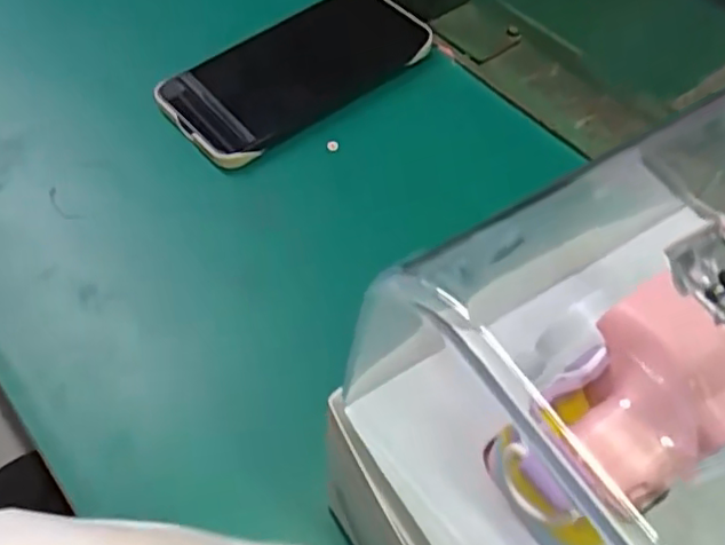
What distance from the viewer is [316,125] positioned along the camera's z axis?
0.40 m

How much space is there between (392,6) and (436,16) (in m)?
0.03

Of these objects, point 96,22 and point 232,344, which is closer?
point 232,344

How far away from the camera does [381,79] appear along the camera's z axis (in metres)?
0.42

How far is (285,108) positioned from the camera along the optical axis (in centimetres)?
41.2

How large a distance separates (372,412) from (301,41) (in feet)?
0.98

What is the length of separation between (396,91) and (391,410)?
10.38 inches

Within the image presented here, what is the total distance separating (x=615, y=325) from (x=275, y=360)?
0.33m

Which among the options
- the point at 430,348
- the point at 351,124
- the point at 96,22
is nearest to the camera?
the point at 430,348

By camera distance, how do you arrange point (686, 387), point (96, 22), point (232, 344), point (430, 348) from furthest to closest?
point (96, 22), point (232, 344), point (430, 348), point (686, 387)

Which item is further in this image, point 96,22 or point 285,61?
point 96,22

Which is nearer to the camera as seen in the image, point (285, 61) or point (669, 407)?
point (669, 407)

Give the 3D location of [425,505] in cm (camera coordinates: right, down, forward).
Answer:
(1.6, 5.9, 18.2)

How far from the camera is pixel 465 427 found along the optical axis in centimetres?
19.6

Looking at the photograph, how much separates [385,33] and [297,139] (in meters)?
0.10

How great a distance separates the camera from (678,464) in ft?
0.50

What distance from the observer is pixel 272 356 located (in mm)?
474

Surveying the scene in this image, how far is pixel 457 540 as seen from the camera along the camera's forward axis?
0.18 metres

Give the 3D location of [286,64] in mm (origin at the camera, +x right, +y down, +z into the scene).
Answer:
(-46, -124, 423)

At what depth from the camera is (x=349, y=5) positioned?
17.61 inches

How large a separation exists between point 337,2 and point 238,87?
0.297 ft

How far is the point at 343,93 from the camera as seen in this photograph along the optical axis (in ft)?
1.37

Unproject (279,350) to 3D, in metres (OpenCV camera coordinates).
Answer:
(-0.055, 0.052, 0.473)
